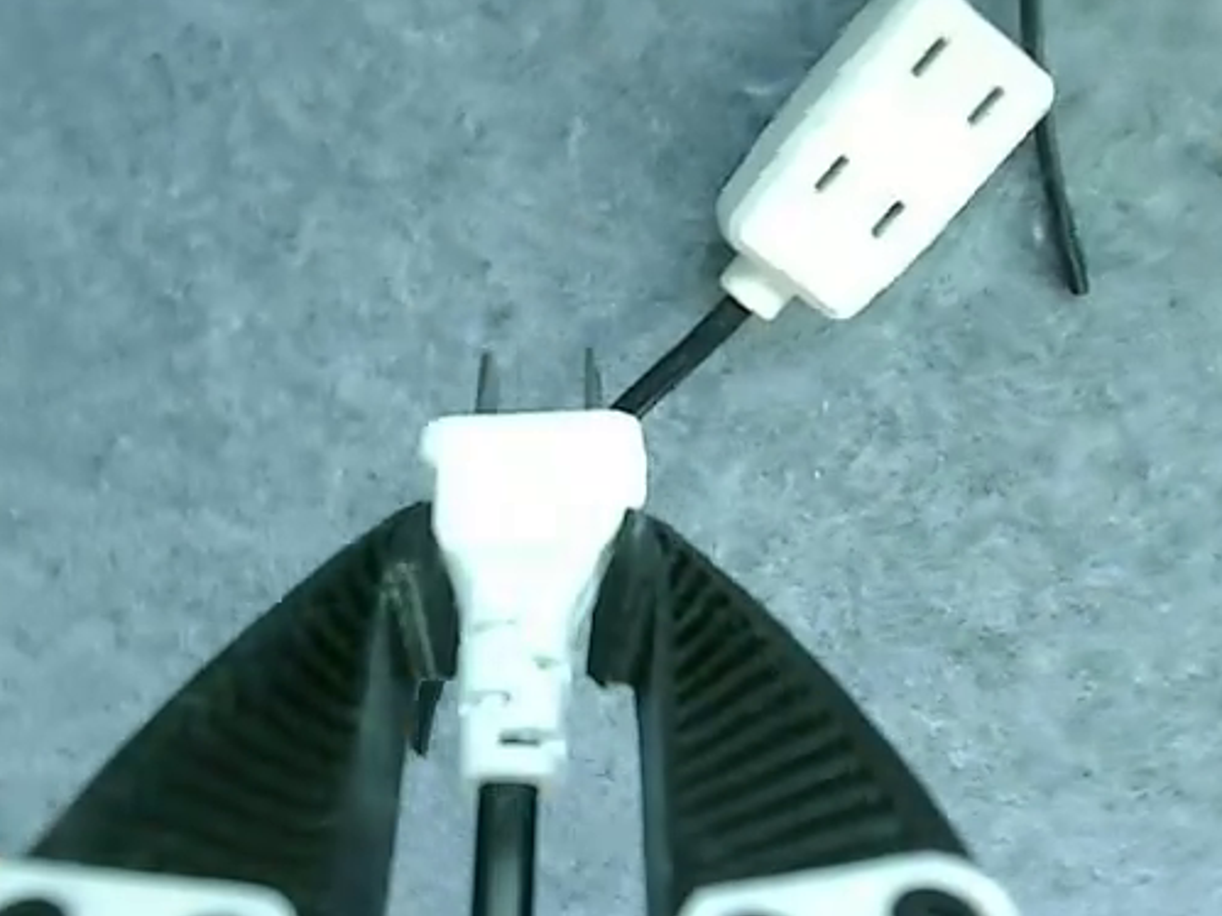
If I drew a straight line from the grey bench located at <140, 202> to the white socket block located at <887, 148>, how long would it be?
~12.6 cm
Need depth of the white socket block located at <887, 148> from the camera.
~16.5 cm
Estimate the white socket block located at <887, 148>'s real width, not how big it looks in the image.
~3.1 cm
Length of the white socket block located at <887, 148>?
~5.5 cm
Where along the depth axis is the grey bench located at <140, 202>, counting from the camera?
~19.3 cm
